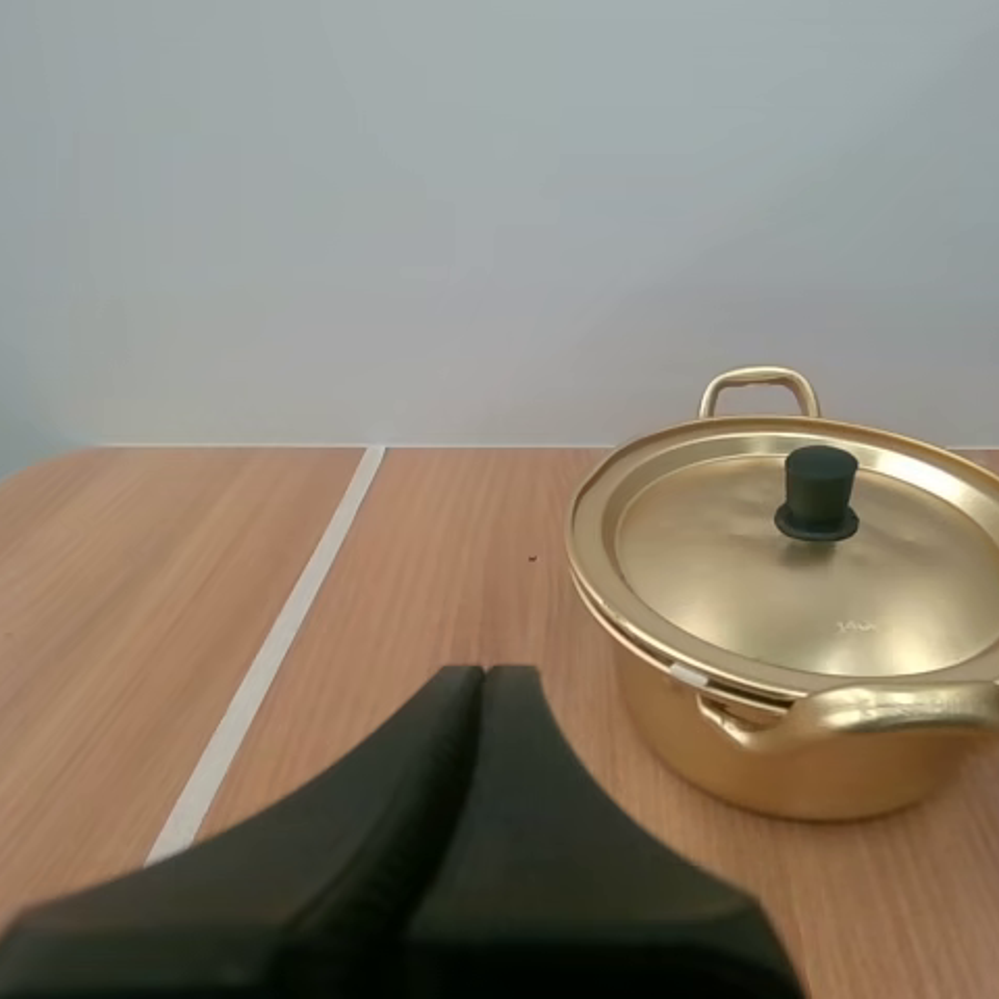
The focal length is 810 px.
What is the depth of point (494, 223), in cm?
43.1
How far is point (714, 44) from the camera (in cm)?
38.2
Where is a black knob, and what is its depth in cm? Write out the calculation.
Pixel: (816, 510)
Endpoints: (816, 446), (816, 540)
Size in the image = 540 - 446 = 94 px
True size ≈ 3.2 cm
Distance = focal length * true size / size in the image = 810 * 3.2 / 94 = 27.6 cm
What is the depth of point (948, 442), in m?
0.486
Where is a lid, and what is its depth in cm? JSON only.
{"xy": [783, 556], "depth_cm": 26.3}
